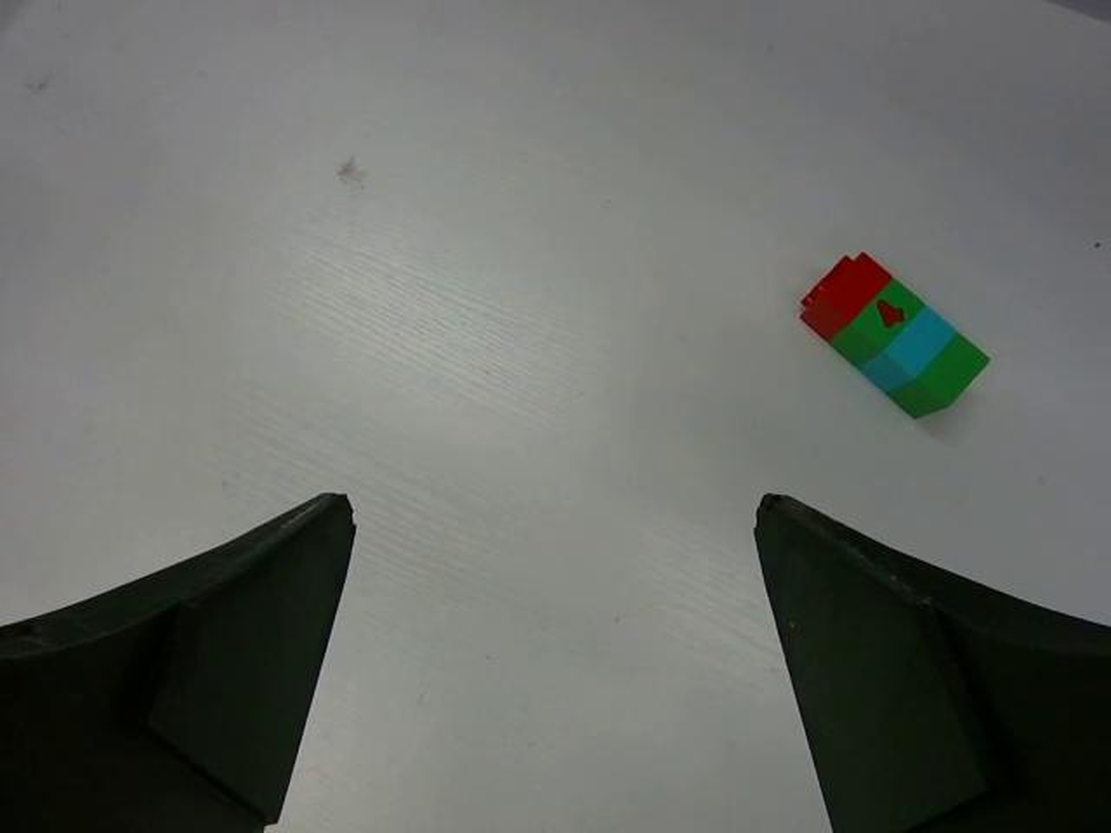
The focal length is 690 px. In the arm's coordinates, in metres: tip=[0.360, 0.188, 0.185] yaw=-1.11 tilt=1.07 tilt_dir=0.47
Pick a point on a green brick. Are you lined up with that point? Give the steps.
Green brick: at (865, 337)
Spot straight below the gripper: (563, 539)
Gap right in the picture ≈ 0.141 m
Gap up in the picture ≈ 0.089 m
Picture right, in the arm's axes = (cos(yaw), sin(yaw)) = (cos(-1.11), sin(-1.11)) = (0.445, -0.896)
Picture up, in the arm's axes = (-sin(yaw), cos(yaw)) = (0.896, 0.445)
Move = gap right * picture right + gap up * picture up = 0.141 * (0.445, -0.896) + 0.089 * (0.896, 0.445) = (0.142, -0.087) m
Goal = tip + move = (0.360, 0.188) + (0.142, -0.087) = (0.502, 0.101) m
Distance to move = sqrt(0.142^2 + (-0.087)^2) = 0.167 m
Lined up (within 0.02 m)? 0.167 >= 0.02, so no
